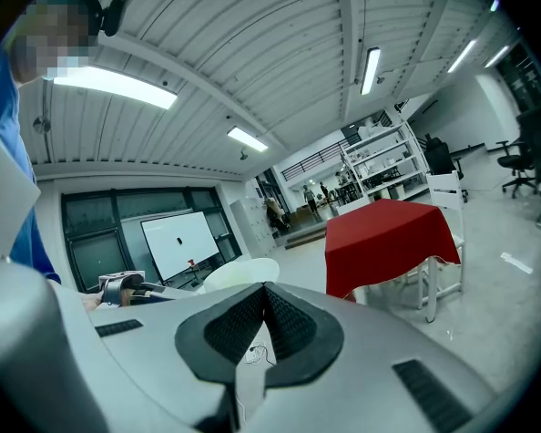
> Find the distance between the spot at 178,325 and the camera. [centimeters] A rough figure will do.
Judging by eye, the spot at 178,325 is 5 cm from the camera.
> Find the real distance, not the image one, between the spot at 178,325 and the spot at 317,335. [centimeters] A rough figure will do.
The Euclidean distance from the spot at 178,325 to the spot at 317,335 measures 7 cm.
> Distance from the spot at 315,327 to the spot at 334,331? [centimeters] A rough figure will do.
Between the spot at 334,331 and the spot at 315,327, the distance is 1 cm.
